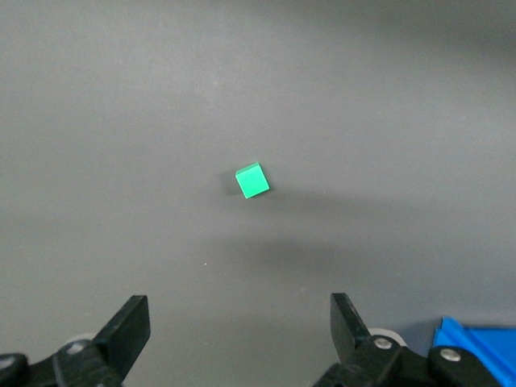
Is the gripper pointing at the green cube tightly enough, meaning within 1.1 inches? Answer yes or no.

No.

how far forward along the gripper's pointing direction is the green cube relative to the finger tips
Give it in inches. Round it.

10

